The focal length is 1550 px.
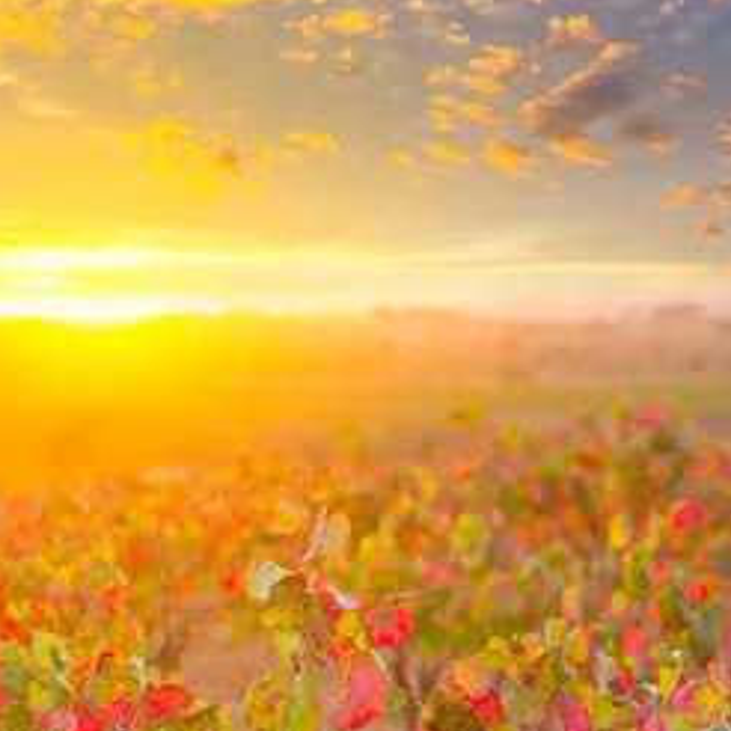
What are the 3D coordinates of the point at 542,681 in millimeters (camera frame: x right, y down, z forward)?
(348, 623, 3002)

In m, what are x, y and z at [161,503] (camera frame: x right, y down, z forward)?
(-1.46, 1.00, 11.21)

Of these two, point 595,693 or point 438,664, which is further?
point 438,664

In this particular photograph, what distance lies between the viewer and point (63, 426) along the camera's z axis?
1327 centimetres

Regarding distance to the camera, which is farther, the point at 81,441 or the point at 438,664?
the point at 81,441

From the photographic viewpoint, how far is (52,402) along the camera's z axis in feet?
42.3

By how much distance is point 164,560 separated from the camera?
10141 mm

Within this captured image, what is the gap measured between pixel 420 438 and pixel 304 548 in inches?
530

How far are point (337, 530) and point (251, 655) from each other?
8867 mm

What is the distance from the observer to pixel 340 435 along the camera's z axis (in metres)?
13.0

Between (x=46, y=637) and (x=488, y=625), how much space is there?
492cm

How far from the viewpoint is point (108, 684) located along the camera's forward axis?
10.5ft

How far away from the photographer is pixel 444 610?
28.2 ft

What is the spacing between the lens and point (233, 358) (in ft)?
54.1

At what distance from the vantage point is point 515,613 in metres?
8.41

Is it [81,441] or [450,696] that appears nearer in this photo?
[450,696]

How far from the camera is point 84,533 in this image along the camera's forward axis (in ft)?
33.2

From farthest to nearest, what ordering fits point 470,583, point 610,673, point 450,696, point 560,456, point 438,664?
point 560,456 > point 438,664 > point 470,583 > point 610,673 > point 450,696

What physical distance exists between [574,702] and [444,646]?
5.37m

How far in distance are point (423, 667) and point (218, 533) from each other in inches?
67.2

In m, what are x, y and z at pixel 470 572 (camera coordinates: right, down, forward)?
(0.59, 1.17, 8.68)

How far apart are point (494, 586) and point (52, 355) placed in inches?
188

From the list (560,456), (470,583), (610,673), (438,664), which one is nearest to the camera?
(610,673)
